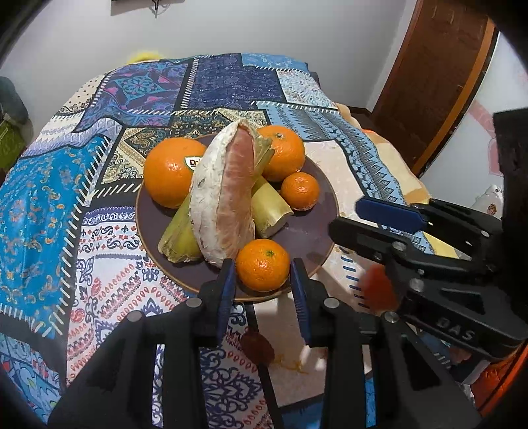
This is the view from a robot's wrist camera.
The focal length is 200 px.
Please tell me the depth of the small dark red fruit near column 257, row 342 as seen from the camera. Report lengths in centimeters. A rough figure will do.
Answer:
12 centimeters
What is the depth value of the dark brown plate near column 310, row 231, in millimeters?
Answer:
184 millimeters
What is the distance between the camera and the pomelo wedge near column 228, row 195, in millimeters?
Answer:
111 millimeters
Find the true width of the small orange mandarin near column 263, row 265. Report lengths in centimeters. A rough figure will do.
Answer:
3 centimeters
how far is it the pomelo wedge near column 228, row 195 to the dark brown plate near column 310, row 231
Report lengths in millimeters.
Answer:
100 millimeters
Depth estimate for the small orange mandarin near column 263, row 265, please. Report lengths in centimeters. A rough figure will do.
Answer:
11 centimeters
